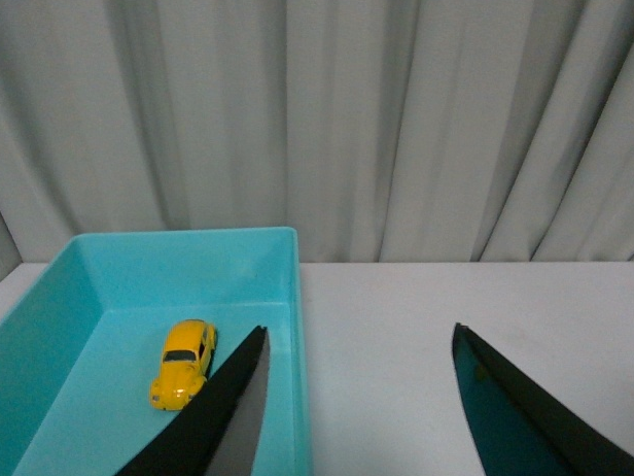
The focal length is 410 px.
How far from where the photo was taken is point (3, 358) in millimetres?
318

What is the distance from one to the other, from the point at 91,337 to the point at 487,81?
508 mm

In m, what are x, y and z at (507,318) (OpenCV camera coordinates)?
(0.229, 0.097, 0.490)

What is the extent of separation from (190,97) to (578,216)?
0.506 meters

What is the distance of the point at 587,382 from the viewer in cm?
41.3

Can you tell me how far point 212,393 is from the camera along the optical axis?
0.245 ft

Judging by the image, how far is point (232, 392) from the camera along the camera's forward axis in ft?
0.245

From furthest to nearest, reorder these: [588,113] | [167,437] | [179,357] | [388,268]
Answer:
[388,268] → [588,113] → [179,357] → [167,437]

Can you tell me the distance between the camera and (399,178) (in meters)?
0.501

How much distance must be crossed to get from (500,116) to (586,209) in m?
0.189

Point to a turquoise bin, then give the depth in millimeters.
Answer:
(278, 243), 460 millimeters

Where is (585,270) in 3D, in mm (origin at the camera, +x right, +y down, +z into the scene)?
(381, 46, 578)

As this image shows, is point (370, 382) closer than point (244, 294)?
Yes

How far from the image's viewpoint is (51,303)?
0.386 meters

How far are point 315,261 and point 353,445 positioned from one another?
10.97 inches

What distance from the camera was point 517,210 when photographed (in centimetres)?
53.5

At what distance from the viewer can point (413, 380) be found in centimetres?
40.7

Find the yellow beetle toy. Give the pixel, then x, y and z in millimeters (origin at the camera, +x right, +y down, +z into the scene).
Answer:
(181, 365), at (-122, 115, 368)

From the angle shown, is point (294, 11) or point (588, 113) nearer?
point (294, 11)
